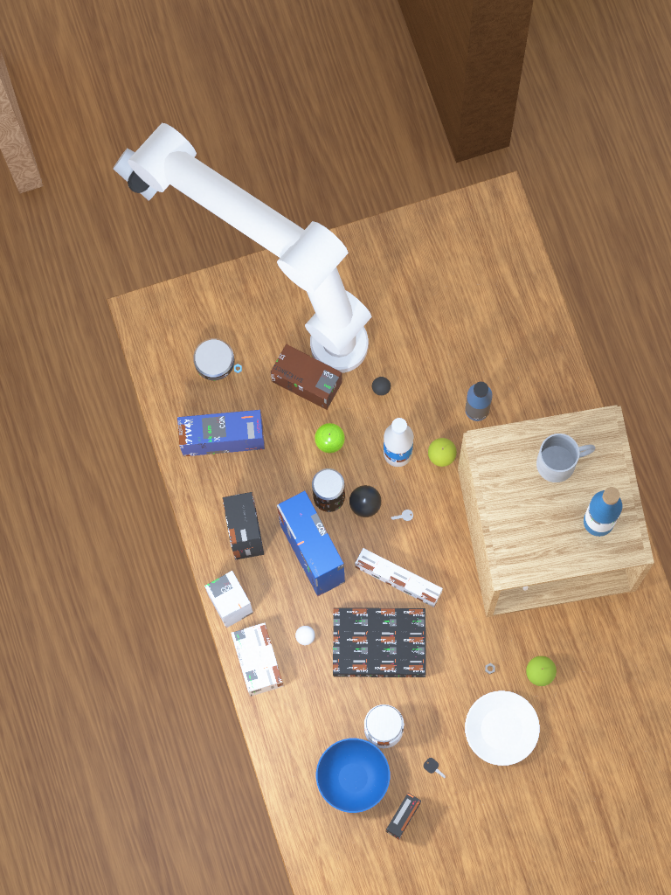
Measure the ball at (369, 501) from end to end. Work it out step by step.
Actual size ~ 6.4 cm
Edge pixels: (349, 501), (381, 501)
Size in pixels = 381 - 349 = 32 px
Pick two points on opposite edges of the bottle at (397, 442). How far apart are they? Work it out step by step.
Actual size ~ 5.8 cm
Edge pixels: (383, 442), (412, 442)
Size in pixels = 412 - 383 = 29 px
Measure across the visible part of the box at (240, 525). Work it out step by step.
Actual size ~ 5.9 cm
Edge pixels: (228, 528), (257, 523)
Size in pixels = sqrt((257 - 228)**2 + (528 - 523)**2) = 29 px
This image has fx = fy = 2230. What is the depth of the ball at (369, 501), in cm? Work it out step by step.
Distance from the camera = focal length * actual size / size in pixels = 2230 * 6.4 / 32 = 446.0 cm
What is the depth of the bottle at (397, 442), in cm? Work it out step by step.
Distance from the camera = focal length * actual size / size in pixels = 2230 * 5.8 / 29 = 446.0 cm
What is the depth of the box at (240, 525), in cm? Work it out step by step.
Distance from the camera = focal length * actual size / size in pixels = 2230 * 5.9 / 29 = 453.7 cm
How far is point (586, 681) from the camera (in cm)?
451.8
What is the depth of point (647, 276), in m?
5.600
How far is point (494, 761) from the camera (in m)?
4.461
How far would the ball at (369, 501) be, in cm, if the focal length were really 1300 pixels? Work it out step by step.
Distance from the camera = focal length * actual size / size in pixels = 1300 * 6.4 / 32 = 260.0 cm
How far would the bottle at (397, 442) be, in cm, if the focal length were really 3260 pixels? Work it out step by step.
Distance from the camera = focal length * actual size / size in pixels = 3260 * 5.8 / 29 = 652.0 cm
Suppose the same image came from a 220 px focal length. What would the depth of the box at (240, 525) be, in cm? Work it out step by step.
Distance from the camera = focal length * actual size / size in pixels = 220 * 5.9 / 29 = 44.8 cm
